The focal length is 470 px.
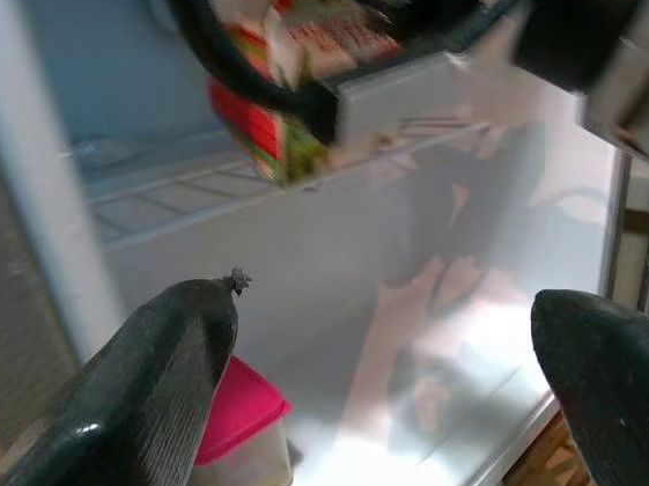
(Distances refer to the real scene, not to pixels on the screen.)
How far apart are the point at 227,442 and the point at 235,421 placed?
1.5 centimetres

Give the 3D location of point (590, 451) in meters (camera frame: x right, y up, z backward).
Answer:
(0.045, -0.035, -0.076)

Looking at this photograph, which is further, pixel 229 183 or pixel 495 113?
pixel 495 113

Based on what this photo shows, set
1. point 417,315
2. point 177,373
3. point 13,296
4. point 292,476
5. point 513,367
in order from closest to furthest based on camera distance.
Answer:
1. point 177,373
2. point 13,296
3. point 292,476
4. point 513,367
5. point 417,315

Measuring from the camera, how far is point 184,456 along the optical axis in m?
0.075

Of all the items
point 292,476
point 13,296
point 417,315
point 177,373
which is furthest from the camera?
point 417,315

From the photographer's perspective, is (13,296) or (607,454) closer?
(607,454)

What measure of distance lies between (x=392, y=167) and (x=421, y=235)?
8.1 cm

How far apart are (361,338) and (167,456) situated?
1.288 ft

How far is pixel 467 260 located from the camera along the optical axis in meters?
0.475

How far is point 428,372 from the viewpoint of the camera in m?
0.398

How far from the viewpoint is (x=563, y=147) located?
1.211 ft

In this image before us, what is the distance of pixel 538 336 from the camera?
0.315ft

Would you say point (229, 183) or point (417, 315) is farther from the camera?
point (417, 315)

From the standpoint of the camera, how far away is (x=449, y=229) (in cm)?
47.8

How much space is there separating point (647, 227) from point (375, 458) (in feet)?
0.886

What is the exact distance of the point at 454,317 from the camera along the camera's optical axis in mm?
465

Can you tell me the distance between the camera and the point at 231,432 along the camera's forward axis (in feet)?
0.892

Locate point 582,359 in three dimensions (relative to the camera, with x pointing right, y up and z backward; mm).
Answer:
(45, -20, -79)

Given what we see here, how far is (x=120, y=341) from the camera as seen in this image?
7.0 centimetres

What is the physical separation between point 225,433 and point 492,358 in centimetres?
24.3

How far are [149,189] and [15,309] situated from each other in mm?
206

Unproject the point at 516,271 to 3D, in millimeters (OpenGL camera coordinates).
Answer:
(184, -27, -440)
